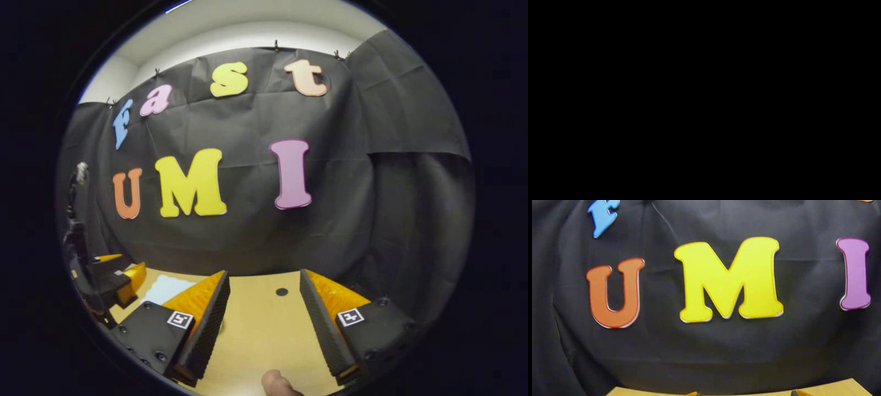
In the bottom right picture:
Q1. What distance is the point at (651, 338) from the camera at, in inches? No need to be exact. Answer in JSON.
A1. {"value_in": 24}

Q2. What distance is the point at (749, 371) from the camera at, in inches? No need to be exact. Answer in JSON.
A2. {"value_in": 21}

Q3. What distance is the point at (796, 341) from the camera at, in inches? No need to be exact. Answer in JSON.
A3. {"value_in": 20}

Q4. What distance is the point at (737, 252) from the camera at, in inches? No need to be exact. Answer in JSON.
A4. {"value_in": 22}

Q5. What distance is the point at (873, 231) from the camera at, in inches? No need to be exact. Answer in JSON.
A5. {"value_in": 17}

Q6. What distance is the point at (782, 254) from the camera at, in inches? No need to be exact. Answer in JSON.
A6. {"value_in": 20}

